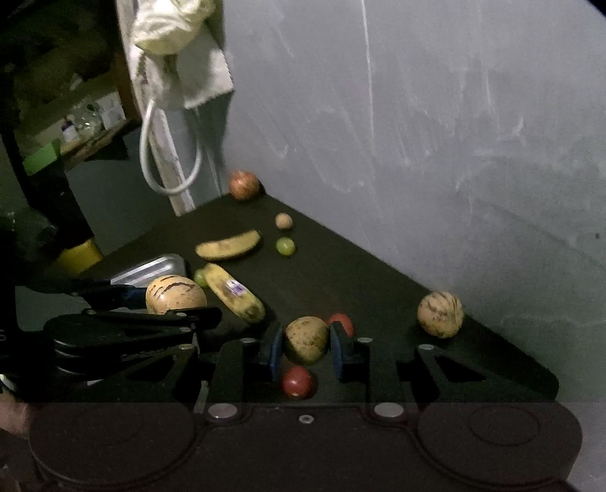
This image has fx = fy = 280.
**Question:** What distance separates pixel column 65, row 212 from the camera, in metres?
**Answer:** Pixel column 65, row 212 sits about 1.175 m away.

**Question:** Give me the depth of pixel column 482, row 282. Report lengths in metres.
**Answer:** 0.278 m or so.

**Question:** Could you work out the distance between pixel column 284, row 279 and pixel column 65, row 212, in metres?
**Answer:** approx 1.602 m

